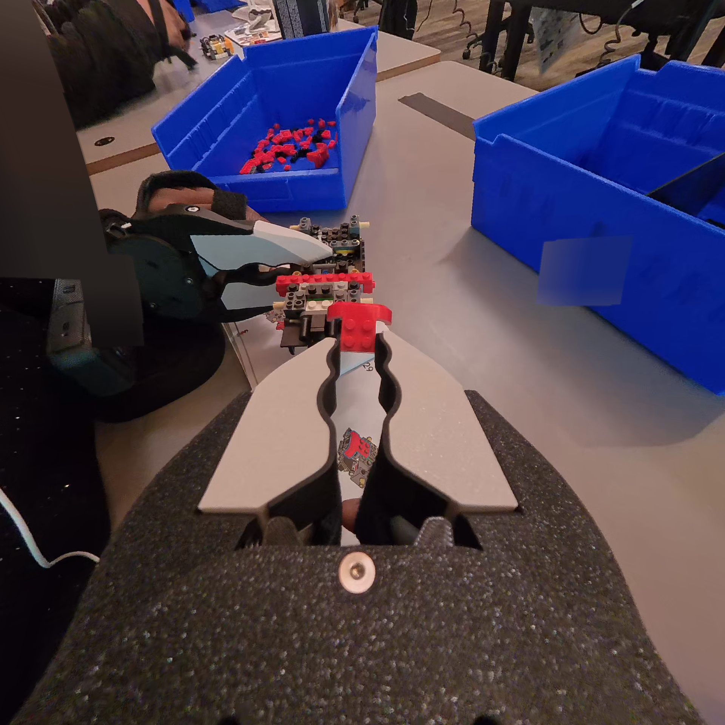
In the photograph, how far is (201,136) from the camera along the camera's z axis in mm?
388

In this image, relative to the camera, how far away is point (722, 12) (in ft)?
3.57

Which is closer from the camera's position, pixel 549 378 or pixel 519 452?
pixel 519 452

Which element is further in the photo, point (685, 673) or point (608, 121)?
point (608, 121)

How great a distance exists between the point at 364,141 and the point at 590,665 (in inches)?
21.10

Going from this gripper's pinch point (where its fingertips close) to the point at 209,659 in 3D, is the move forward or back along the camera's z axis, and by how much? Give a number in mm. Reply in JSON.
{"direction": "back", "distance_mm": 103}

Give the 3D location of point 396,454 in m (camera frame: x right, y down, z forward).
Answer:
(0.008, 0.022, 0.074)

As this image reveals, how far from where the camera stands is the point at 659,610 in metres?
0.17

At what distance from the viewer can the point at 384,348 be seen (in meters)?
0.12

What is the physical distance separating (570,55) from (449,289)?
3.44m

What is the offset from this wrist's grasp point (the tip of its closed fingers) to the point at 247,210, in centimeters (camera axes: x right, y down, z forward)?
(-8.4, -10.4, 8.3)

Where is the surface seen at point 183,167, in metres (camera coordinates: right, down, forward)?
(-0.216, -0.235, 0.366)

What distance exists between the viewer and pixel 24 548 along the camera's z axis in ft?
0.48

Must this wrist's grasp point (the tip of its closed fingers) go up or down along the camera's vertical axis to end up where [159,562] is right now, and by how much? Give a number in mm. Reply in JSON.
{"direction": "down", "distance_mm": 45}

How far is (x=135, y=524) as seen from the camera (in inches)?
2.37

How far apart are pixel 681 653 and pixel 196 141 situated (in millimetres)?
612

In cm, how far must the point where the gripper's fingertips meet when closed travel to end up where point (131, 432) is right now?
22.8

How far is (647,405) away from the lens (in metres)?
0.23

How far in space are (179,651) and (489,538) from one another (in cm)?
5.2

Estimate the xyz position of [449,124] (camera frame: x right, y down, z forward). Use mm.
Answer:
(141, -386, 493)

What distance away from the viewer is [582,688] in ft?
0.13

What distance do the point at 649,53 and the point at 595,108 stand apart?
241.5 centimetres

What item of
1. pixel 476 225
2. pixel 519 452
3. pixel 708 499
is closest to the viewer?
pixel 519 452

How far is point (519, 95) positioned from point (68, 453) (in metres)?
0.77

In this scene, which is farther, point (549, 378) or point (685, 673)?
point (549, 378)

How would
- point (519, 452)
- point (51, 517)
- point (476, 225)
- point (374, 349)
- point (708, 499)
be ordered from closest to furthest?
point (519, 452) → point (374, 349) → point (51, 517) → point (708, 499) → point (476, 225)

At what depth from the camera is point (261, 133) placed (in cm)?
50.9
